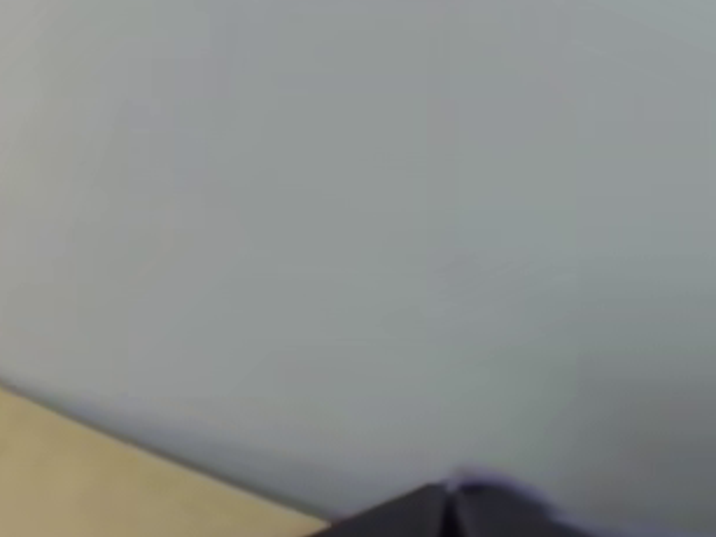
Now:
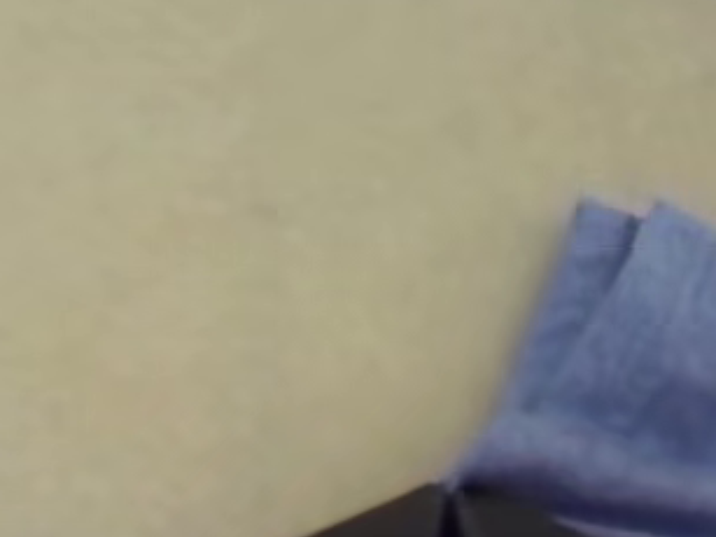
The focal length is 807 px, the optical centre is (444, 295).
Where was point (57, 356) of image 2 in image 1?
out of view
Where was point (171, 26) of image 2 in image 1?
out of view
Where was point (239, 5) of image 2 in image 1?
out of view
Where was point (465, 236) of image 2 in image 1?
out of view
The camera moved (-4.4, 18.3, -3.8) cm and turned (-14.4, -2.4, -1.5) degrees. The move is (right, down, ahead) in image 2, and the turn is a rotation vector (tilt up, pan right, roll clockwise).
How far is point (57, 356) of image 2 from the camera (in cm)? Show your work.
Same point in image 1: out of view, so can't triangulate
Estimated depth ≈ 17.5 cm
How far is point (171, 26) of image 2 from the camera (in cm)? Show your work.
Same point in image 1: out of view, so can't triangulate
Estimated depth ≈ 23.5 cm
